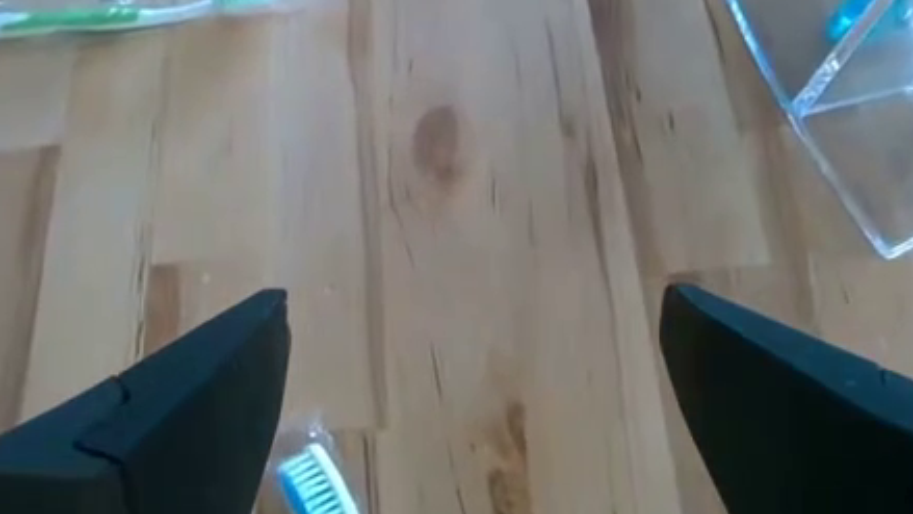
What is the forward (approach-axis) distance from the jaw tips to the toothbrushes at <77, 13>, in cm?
20.5 cm
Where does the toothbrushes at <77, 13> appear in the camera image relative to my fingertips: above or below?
above
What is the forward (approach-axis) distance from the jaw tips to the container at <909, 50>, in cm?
15.3 cm
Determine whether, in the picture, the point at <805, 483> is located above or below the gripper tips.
below
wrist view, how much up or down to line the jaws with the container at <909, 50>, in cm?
up by 2.0 cm
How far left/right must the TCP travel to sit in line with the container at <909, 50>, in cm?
right by 16.8 cm
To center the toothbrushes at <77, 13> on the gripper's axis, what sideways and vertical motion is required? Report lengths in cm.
left by 16.2 cm, up by 2.8 cm
